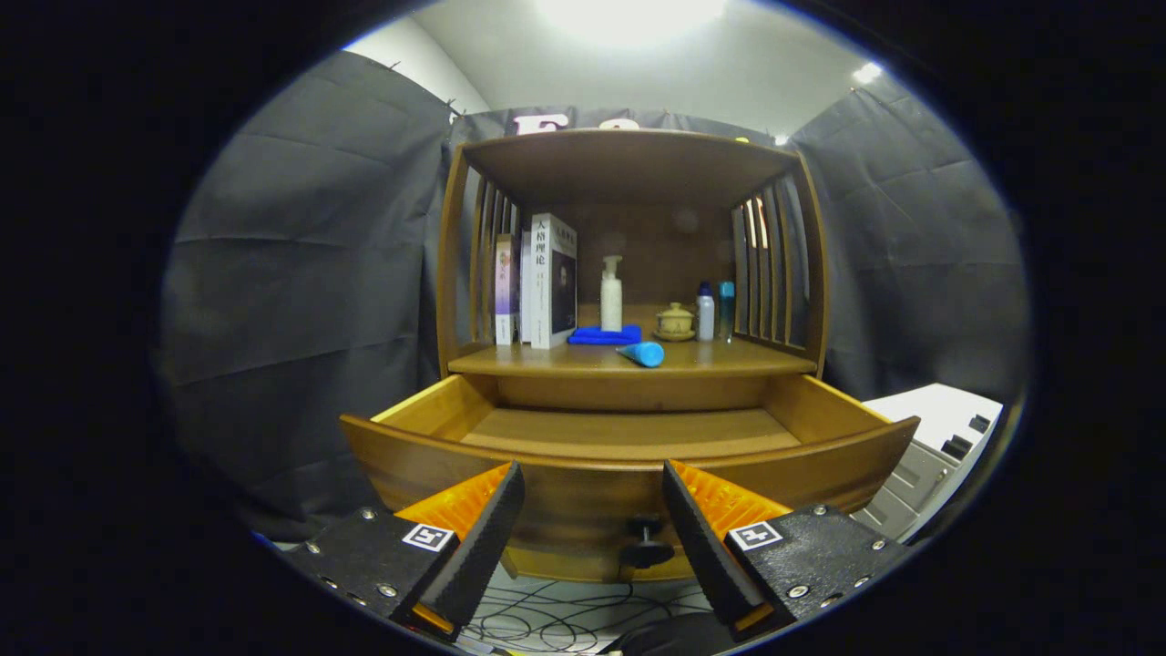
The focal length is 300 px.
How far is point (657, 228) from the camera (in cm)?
68.3
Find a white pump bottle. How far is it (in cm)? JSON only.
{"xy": [608, 285], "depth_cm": 61.0}
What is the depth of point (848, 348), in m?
0.860
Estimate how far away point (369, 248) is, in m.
0.755
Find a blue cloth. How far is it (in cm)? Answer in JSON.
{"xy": [588, 335], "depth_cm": 57.8}
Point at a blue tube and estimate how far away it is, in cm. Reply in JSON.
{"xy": [645, 353], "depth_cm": 37.7}
